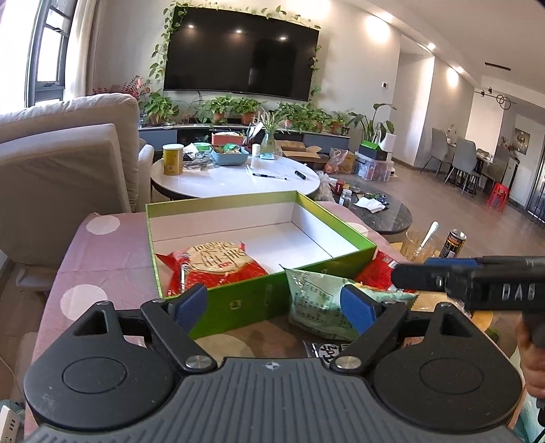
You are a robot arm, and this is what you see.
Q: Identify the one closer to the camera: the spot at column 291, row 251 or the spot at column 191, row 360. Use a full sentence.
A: Measured from the camera, the closer of the spot at column 291, row 251 and the spot at column 191, row 360 is the spot at column 191, row 360.
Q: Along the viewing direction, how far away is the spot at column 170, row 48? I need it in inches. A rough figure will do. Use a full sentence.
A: The depth of the spot at column 170, row 48 is 73 in.
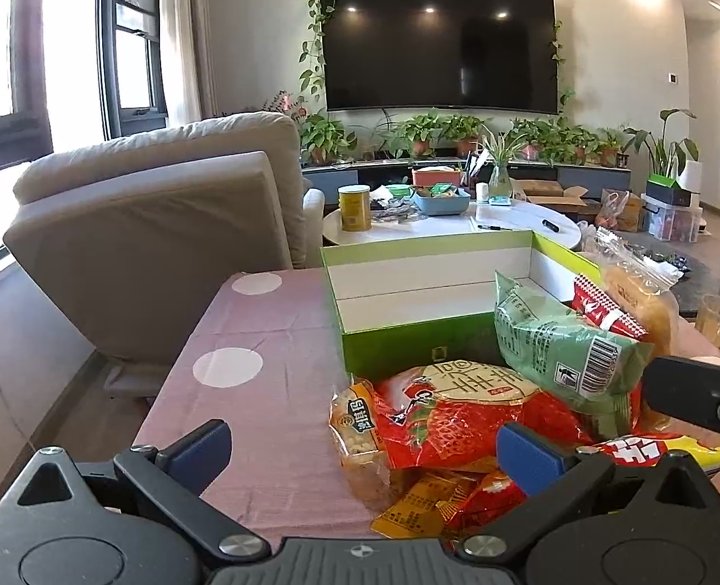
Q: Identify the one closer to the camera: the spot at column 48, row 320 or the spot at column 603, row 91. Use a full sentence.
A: Measured from the camera, the closer of the spot at column 48, row 320 and the spot at column 603, row 91 is the spot at column 48, row 320.
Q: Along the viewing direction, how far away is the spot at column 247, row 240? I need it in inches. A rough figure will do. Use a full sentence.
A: The depth of the spot at column 247, row 240 is 27 in.
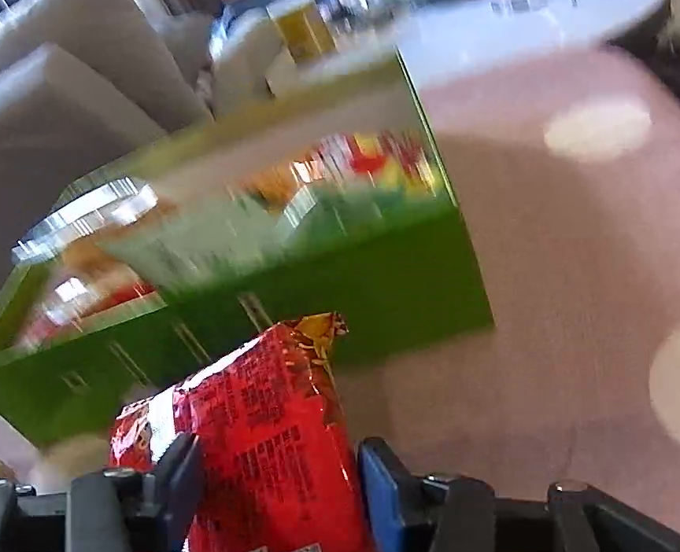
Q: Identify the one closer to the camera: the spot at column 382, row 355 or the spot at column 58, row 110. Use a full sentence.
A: Measured from the camera, the closer of the spot at column 382, row 355 and the spot at column 58, row 110 is the spot at column 382, row 355.
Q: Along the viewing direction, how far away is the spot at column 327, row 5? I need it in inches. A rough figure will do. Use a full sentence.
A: The depth of the spot at column 327, row 5 is 43 in.
